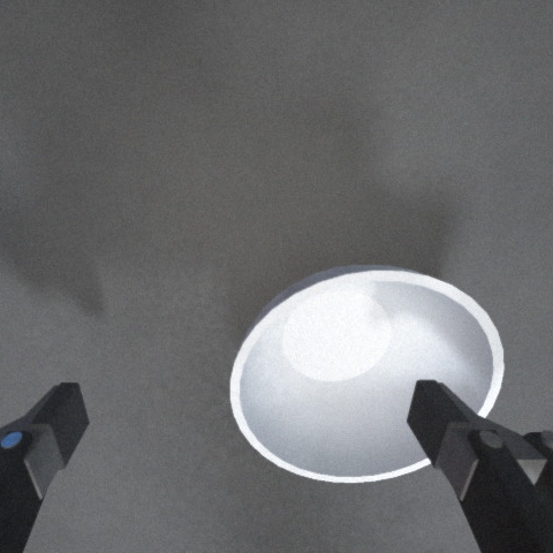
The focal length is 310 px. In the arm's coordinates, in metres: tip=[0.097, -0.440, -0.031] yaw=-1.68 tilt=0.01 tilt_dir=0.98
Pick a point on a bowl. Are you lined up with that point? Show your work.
Bowl: at (358, 369)
Spot straight below the gripper: (245, 381)
Offset right in the image ≈ 0.050 m
Offset up in the image ≈ -0.013 m, ignoring height (the point only appears above the landing spot because of the viewpoint)
Image right, in the arm's axes = (cos(yaw), sin(yaw)) = (cos(-1.68), sin(-1.68)) = (-0.109, -0.994)
Image up, in the arm's axes = (-sin(yaw), cos(yaw)) = (0.994, -0.109)
Move = offset right · image right + offset up · image up = 0.050 · (-0.109, -0.994) + (-0.013) · (0.994, -0.109) = (-0.018, -0.048) m
Goal = tip + move = (0.097, -0.440) + (-0.018, -0.048) = (0.079, -0.488) m
Distance to move = √((-0.018)² + (-0.048)²) = 0.051 m
Lined up (within 0.02 m)? 0.051 ≥ 0.02, so no
